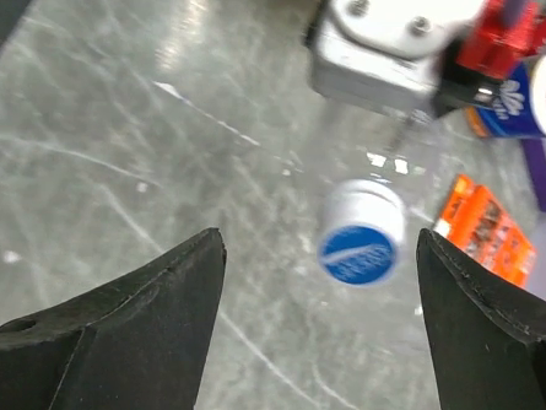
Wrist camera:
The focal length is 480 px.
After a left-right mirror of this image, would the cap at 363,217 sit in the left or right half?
left

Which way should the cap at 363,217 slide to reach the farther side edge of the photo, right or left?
left

